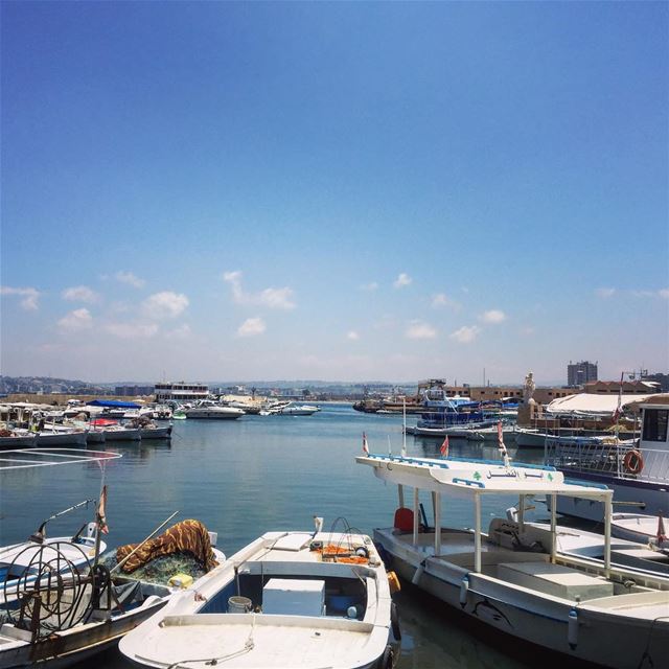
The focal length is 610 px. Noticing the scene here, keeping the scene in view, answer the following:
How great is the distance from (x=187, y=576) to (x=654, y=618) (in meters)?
8.93

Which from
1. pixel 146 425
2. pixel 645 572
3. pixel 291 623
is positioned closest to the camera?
pixel 291 623

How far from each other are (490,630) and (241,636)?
20.2ft

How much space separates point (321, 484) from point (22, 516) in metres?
16.4

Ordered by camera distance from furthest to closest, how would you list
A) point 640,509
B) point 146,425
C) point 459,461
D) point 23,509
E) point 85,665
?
1. point 146,425
2. point 23,509
3. point 640,509
4. point 459,461
5. point 85,665

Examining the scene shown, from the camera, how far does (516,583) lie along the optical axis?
41.5 feet

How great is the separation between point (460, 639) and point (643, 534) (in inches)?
335

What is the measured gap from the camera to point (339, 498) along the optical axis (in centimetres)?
3153

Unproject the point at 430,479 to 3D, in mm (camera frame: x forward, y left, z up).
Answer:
(13656, -2156, -3263)

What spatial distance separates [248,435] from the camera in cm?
7819

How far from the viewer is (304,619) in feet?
29.6

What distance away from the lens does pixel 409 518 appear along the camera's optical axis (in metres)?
16.8

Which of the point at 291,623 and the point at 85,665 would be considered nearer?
the point at 291,623

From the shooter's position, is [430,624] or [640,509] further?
[640,509]

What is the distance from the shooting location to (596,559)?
44.3 feet

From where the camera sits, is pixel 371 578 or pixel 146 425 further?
pixel 146 425

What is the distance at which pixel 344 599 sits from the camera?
12102 millimetres

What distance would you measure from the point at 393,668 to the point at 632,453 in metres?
15.7

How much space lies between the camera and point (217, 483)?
36.2 metres

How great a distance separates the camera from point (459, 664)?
39.1 ft

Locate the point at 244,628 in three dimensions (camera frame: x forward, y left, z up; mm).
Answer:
(8875, 1324, -4310)

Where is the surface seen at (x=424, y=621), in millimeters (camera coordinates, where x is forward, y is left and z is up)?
(13695, -2044, -6486)

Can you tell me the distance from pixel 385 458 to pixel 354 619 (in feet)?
22.1
